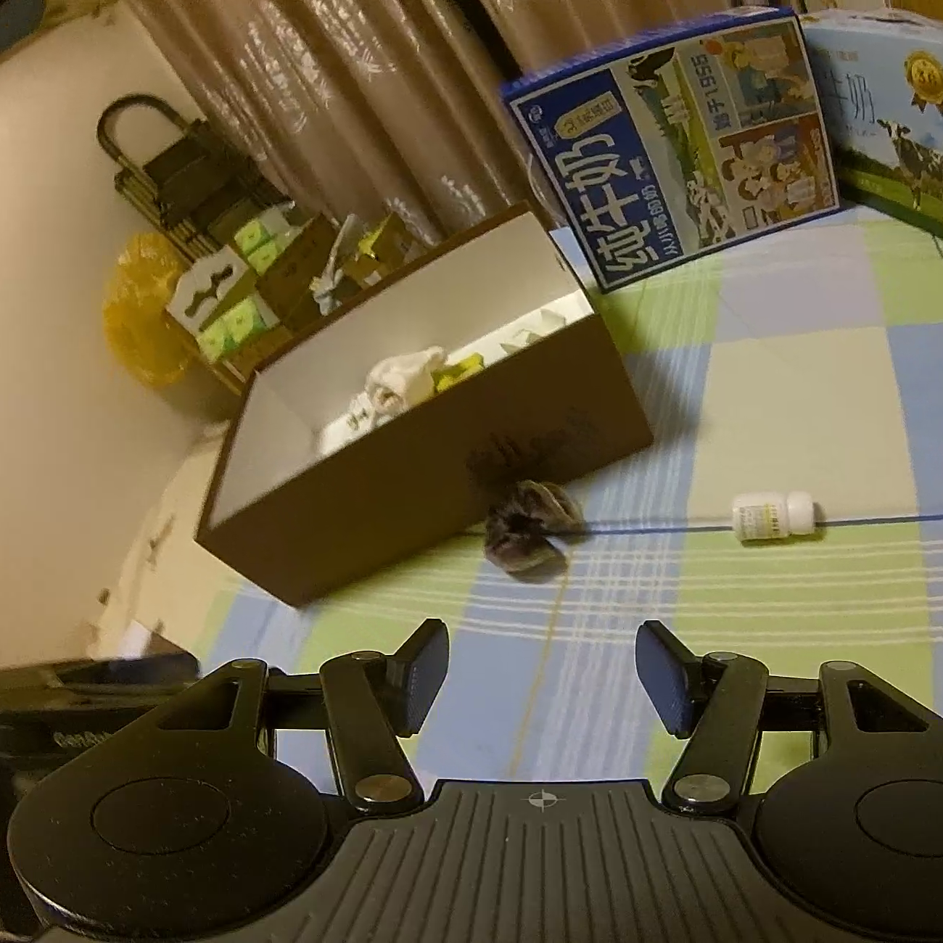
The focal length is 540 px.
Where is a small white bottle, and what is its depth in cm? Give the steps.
Pixel: (775, 515)
Endpoints: (774, 491), (779, 541)
Apparent span = √((779 − 774)² + (541 − 491)²) = 50 px
True span ≈ 2.7 cm
Distance = focal length × true span ÷ apparent span = 540 × 2.7 ÷ 50 = 29.2 cm
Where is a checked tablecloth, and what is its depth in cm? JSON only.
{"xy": [796, 406], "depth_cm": 33.3}
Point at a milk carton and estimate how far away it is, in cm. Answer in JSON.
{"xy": [688, 138], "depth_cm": 37.7}
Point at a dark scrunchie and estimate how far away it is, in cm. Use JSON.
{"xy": [530, 529], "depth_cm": 35.0}
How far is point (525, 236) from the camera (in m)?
0.466
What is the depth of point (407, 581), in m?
0.397
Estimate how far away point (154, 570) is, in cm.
119.7
